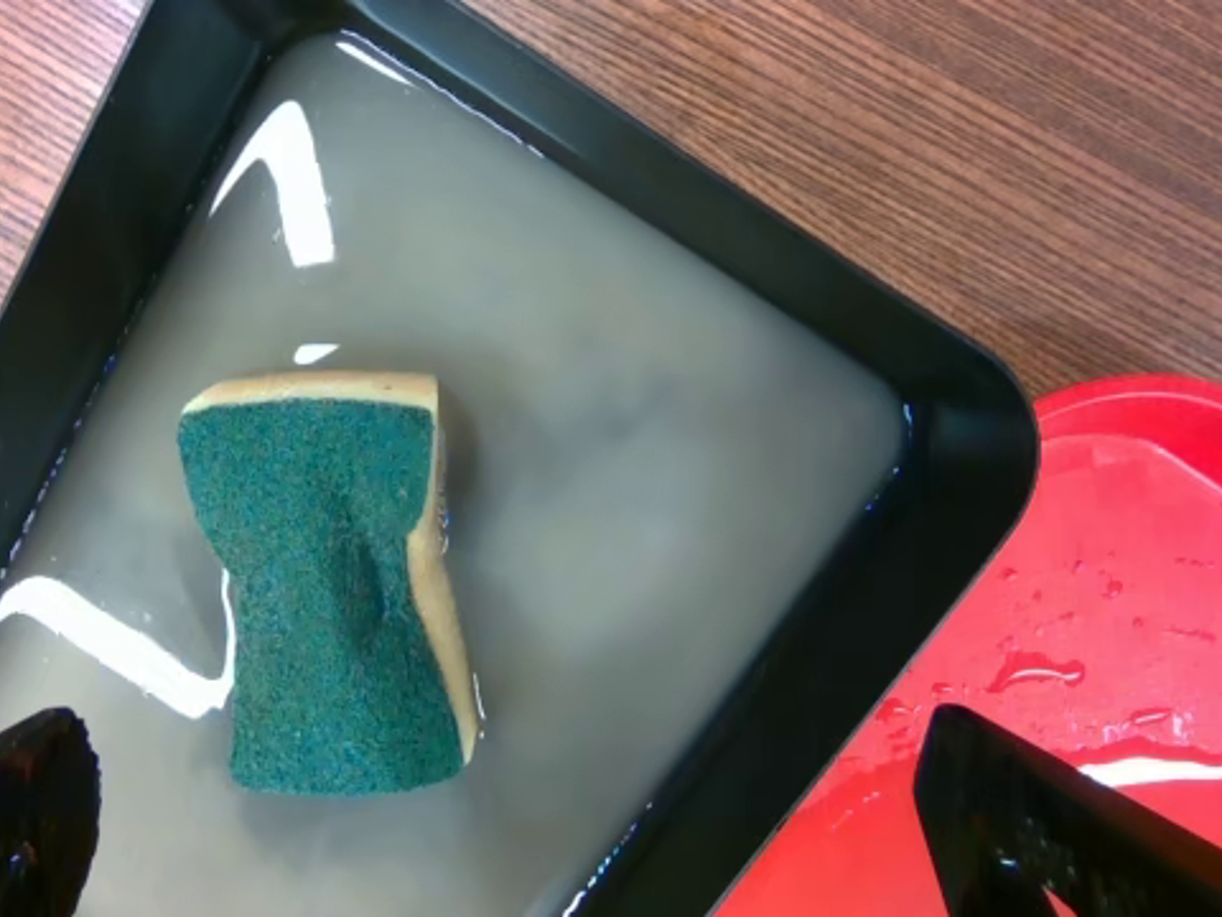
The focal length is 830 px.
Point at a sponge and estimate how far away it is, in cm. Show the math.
Pixel: (311, 447)
Edges: (303, 374), (354, 794)
Apparent size = sqrt((354 - 303)**2 + (794 - 374)**2) = 423 px
Actual size ~ 9.1 cm
Distance = focal length * actual size / apparent size = 830 * 9.1 / 423 = 17.9 cm
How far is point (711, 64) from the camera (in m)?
0.19
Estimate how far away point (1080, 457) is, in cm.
19.6
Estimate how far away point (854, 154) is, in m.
0.19
